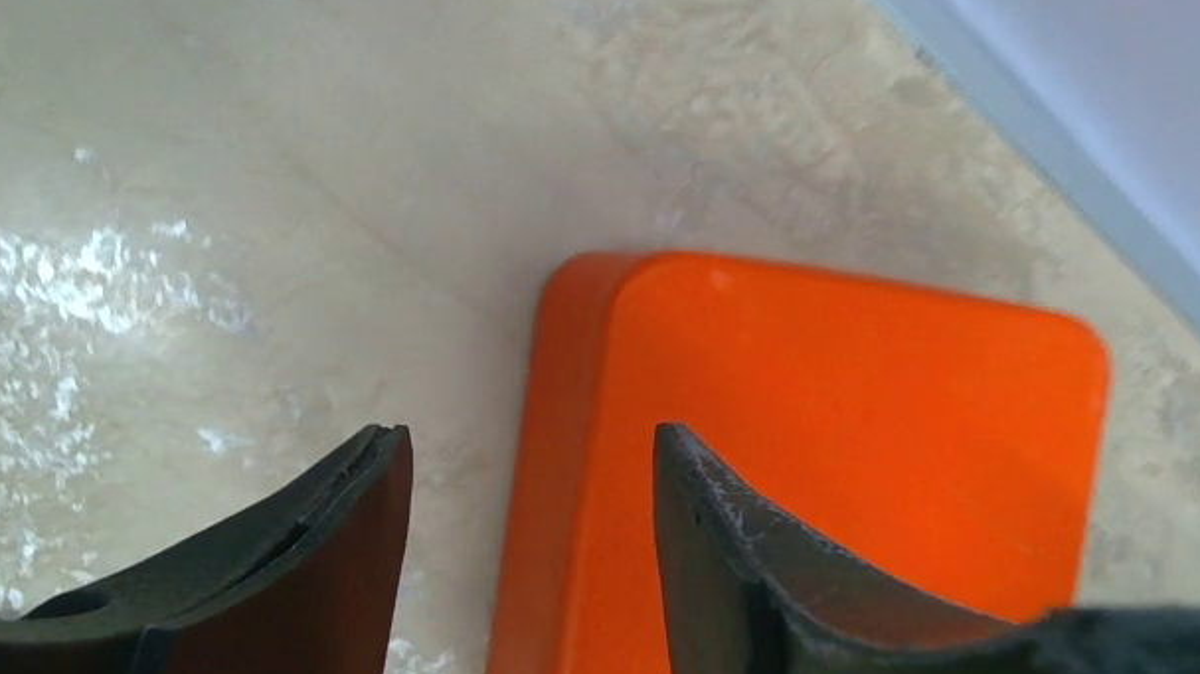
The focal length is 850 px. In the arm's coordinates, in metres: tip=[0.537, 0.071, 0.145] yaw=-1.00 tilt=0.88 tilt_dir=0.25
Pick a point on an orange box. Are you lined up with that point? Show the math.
Orange box: at (896, 400)
Where the gripper would land if lowered vertically: (400, 374)
Gap right in the picture ≈ 0.134 m
Gap up in the picture ≈ -0.005 m
Picture right, in the arm's axes = (cos(yaw), sin(yaw)) = (cos(-1.00), sin(-1.00)) = (0.540, -0.841)
Picture up, in the arm's axes = (-sin(yaw), cos(yaw)) = (0.841, 0.540)
Move = gap right * picture right + gap up * picture up = 0.134 * (0.540, -0.841) + (-0.005) * (0.841, 0.540) = (0.068, -0.115) m
Target = tip + move = (0.537, 0.071) + (0.068, -0.115) = (0.605, -0.044) m
Length of the move = sqrt(0.068^2 + (-0.115)^2) = 0.134 m
Lined up (within 0.02 m)? 0.134 >= 0.02, so no
